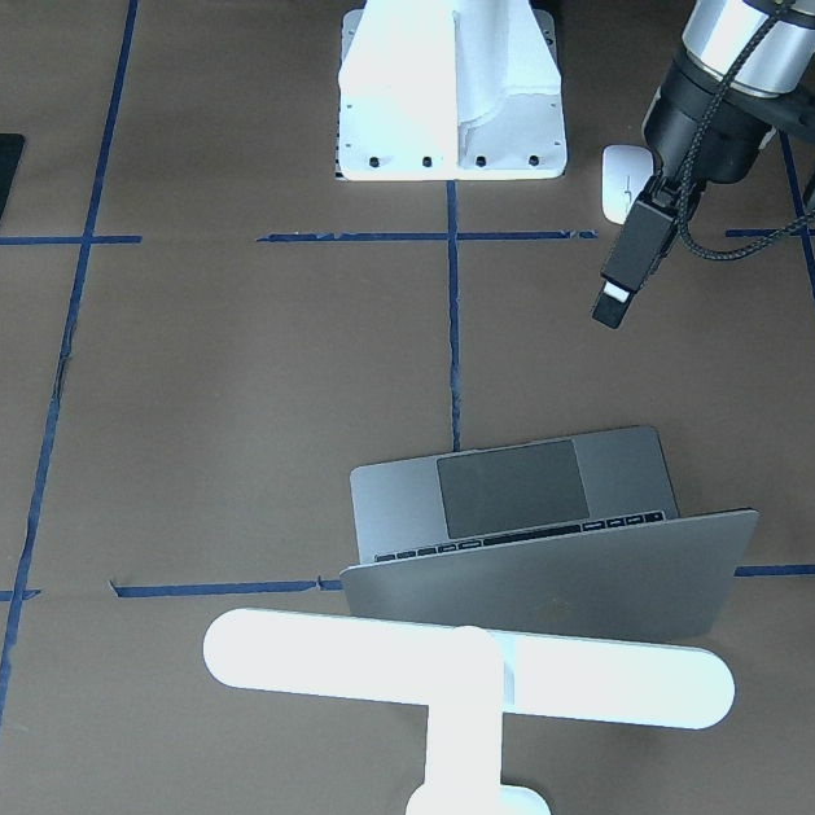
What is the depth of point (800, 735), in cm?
78.8
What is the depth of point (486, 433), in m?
0.896
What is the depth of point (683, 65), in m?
0.530
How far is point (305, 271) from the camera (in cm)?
97.0
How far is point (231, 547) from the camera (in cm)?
84.4
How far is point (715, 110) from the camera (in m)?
0.518
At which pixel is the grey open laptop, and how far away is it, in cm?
(591, 542), 64.1 cm
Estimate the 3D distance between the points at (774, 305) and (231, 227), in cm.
60.3
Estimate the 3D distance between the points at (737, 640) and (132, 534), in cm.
57.3
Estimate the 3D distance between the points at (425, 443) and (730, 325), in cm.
35.5
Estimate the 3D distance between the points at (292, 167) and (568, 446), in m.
0.467
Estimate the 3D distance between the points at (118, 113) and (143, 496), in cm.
50.2
